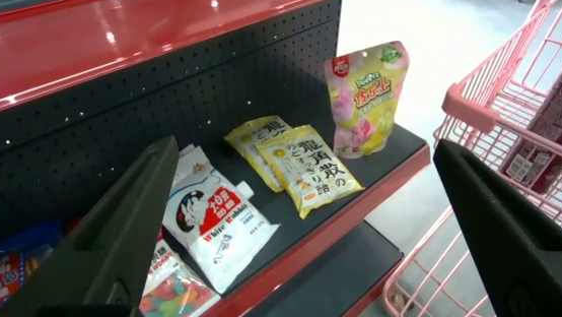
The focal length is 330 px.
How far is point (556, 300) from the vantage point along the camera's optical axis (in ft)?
0.239

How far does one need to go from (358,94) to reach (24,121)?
0.517 m

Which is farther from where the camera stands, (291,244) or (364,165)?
(364,165)

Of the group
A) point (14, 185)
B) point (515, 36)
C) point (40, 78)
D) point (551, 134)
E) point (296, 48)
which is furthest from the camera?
point (296, 48)

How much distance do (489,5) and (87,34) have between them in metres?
3.124

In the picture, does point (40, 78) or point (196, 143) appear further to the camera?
point (196, 143)

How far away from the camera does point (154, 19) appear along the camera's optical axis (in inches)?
7.78

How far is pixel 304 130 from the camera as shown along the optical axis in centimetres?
69.8

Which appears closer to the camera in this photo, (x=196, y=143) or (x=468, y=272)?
(x=196, y=143)

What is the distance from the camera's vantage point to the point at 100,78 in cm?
51.1

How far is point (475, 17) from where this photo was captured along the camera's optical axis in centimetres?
240.7

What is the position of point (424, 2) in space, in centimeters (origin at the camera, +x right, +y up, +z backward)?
(110.8, 119.4, -256.0)

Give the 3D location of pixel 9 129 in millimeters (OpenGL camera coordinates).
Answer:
(-375, 40, -468)

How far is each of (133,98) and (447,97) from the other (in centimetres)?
48.4

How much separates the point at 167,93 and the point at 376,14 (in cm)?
224.8

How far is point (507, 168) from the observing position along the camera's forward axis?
47.7 cm

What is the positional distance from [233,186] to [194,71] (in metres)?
0.217

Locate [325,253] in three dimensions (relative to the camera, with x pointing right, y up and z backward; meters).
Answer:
(0.123, -0.259, -0.902)

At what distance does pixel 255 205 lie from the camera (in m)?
0.584

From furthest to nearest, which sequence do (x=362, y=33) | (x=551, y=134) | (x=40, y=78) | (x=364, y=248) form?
(x=362, y=33) → (x=364, y=248) → (x=551, y=134) → (x=40, y=78)

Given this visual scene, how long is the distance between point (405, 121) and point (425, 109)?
0.553 ft

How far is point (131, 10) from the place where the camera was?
0.623 feet

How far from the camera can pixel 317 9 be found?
710 millimetres
